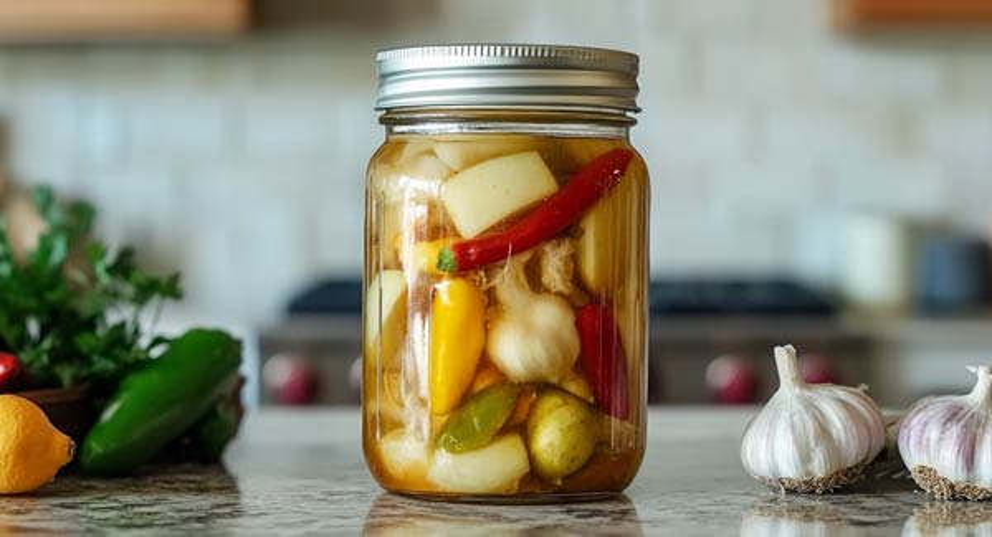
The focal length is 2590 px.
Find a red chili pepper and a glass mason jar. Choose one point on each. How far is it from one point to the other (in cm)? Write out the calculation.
Red chili pepper: at (541, 217), depth ≈ 74.7 cm
Glass mason jar: at (505, 273), depth ≈ 74.3 cm
Offset in the image plane ≈ 1.9 cm
Depth offset = 74.7 − 74.3 = 0.4 cm
Distance = √(offset in the image plane² + depth offset²) = √(1.9² + 0.4²) = 1.9 cm
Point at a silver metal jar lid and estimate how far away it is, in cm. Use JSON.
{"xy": [508, 78], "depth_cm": 76.4}
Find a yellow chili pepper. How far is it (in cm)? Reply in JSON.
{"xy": [455, 341], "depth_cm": 74.9}
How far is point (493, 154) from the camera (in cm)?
75.6
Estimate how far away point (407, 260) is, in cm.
76.3
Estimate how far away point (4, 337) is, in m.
0.85
